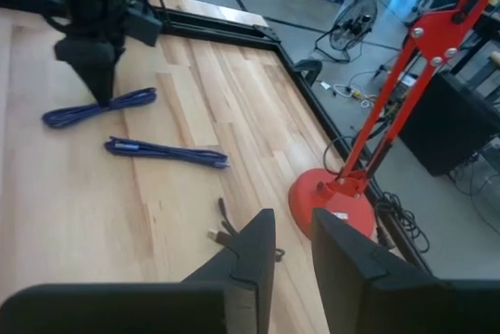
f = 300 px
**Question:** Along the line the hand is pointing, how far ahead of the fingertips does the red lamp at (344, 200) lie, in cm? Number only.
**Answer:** 34.4

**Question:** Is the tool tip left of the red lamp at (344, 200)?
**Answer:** Yes

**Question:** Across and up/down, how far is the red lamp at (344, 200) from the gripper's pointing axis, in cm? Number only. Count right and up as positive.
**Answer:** 11.6, -16.4

